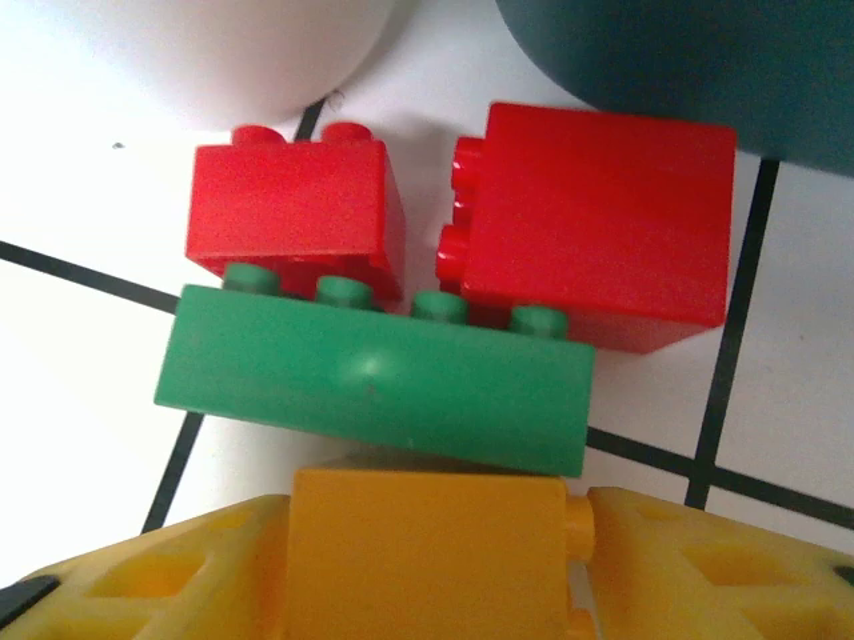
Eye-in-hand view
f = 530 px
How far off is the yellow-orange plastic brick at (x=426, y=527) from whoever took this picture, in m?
about 0.07 metres
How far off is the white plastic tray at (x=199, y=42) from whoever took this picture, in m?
about 0.08 metres
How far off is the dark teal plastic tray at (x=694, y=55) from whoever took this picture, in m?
about 0.08 metres
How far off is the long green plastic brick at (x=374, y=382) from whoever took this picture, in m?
about 0.08 metres
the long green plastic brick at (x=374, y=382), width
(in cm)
about 2 centimetres
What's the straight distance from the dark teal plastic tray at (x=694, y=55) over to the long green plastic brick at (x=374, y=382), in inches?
about 3 inches
